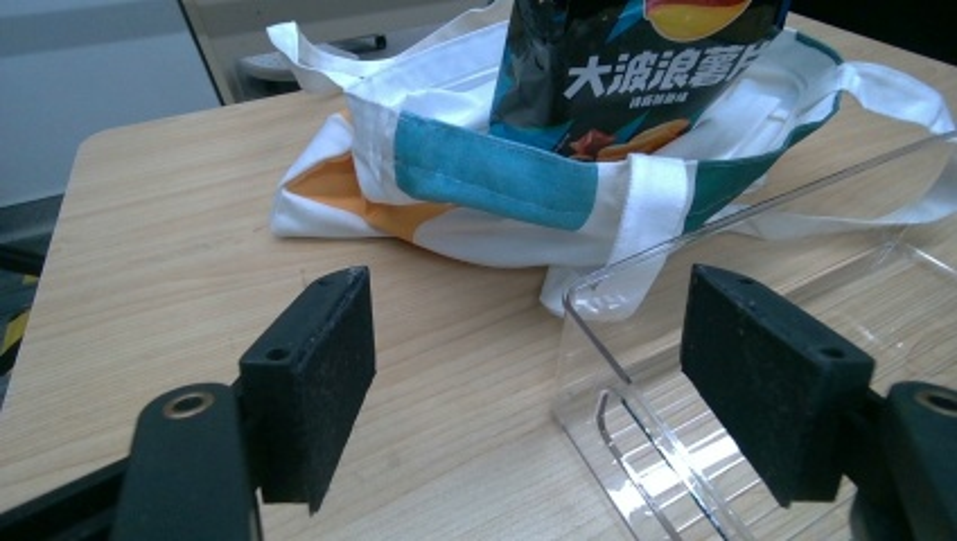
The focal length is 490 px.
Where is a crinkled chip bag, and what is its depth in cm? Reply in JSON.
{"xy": [619, 66], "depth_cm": 23.0}
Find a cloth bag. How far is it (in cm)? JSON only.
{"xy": [402, 174], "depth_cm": 22.1}
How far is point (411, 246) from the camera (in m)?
0.31
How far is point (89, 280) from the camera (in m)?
0.30
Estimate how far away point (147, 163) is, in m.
0.39
